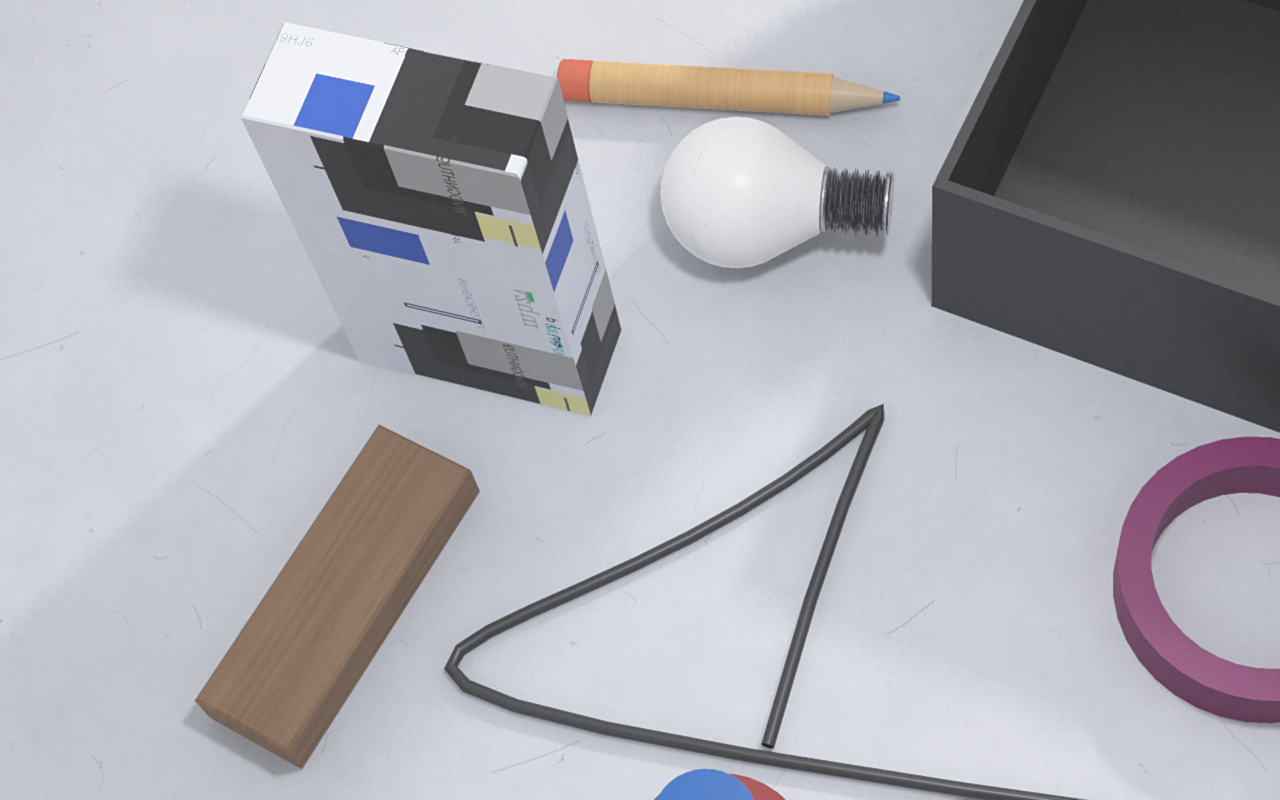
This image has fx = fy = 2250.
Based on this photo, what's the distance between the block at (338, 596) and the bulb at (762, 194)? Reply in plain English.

A string stretched from the block at (338, 596) to the bulb at (762, 194) would measure 21.6cm.

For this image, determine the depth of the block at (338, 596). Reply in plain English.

The distance between the camera and the block at (338, 596) comes out to 81.8cm.

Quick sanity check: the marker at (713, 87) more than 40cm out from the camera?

yes

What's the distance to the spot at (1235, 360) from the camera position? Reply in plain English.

The distance between the camera and the spot at (1235, 360) comes out to 79.8cm.

